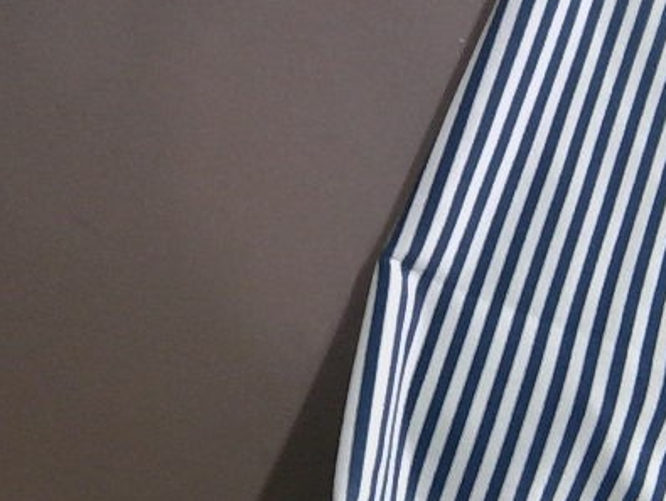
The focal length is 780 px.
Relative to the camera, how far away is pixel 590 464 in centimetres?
19.4

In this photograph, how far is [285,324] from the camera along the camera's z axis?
195mm

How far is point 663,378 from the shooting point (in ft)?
0.66

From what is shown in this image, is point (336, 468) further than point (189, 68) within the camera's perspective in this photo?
No

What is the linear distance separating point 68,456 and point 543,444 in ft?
0.38

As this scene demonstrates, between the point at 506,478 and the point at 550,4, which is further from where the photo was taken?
the point at 550,4

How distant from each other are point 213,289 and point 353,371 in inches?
1.60

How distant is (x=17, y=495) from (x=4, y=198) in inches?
2.88

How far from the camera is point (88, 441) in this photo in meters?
0.19

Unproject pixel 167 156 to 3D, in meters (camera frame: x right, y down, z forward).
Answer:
(-0.042, -0.024, 0.200)

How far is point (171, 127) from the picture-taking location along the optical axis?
0.20 meters

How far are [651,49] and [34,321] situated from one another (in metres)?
0.17

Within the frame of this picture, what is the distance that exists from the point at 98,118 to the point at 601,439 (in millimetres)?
150

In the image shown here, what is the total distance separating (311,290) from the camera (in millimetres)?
197

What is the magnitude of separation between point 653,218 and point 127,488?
150 millimetres

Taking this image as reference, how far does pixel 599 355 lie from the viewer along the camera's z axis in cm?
19.9

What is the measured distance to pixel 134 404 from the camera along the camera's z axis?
0.624 feet

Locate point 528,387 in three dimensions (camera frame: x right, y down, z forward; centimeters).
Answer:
(4.9, 3.4, 19.5)

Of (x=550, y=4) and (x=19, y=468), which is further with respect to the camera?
(x=550, y=4)

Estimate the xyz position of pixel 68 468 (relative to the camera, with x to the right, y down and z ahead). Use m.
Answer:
(-0.064, 0.053, 0.187)

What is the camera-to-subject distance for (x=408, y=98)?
206mm
